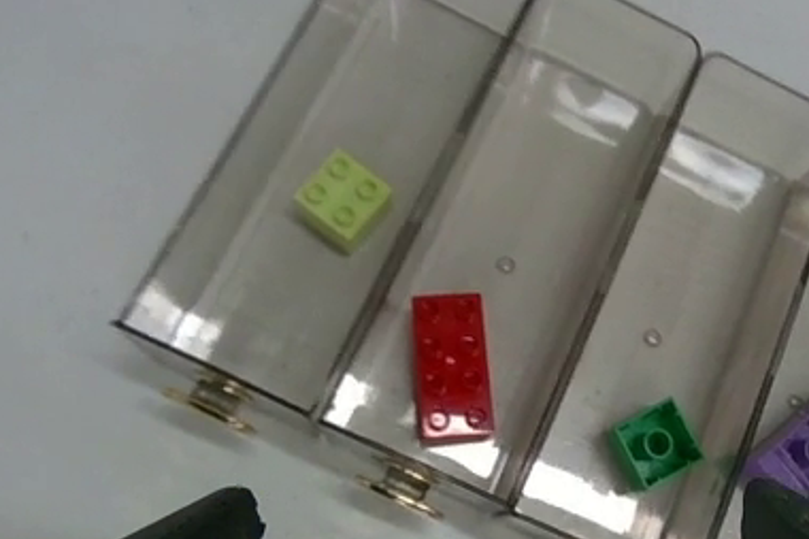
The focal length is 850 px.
Q: Toward which side of the frame must the red brick at (454,363) be moved to get to the green brick at (652,444)? Say left or right.
A: right
Q: To end up at the green brick at (652,444), should the yellow-green brick at (343,197) be nudged left or right?
A: right
Q: If the robot moves its gripper to the left, does the gripper head toward the purple brick at (805,444)?
A: no
Q: Would a 0.28 m advance along the gripper axis leave the fingertips short of the level of the purple brick at (805,444)?
A: no
Q: Looking at the picture, is the red brick at (454,363) down or up from the green brick at (652,444)? Just say which.
A: up
Q: To reach the red brick at (454,363), which vertical direction in the picture must the yellow-green brick at (343,197) travel?
A: down
